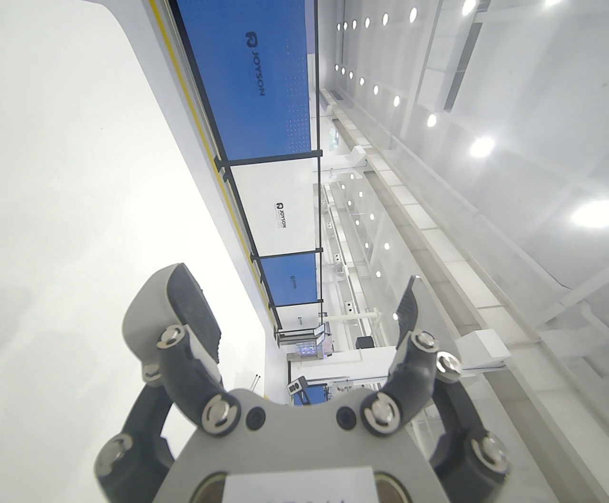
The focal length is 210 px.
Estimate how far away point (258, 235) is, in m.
2.754
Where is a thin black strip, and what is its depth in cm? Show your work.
Location: (311, 154)
Edge pixels: (220, 164), (322, 153)
Span in the image = sqrt((322 - 220)**2 + (164 - 153)**2) = 103 px
Actual span ~ 105.6 cm
Depth = focal length * actual span / span in the image = 210 * 105.6 / 103 = 215.3 cm
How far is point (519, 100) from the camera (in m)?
2.229
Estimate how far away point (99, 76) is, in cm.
24.2
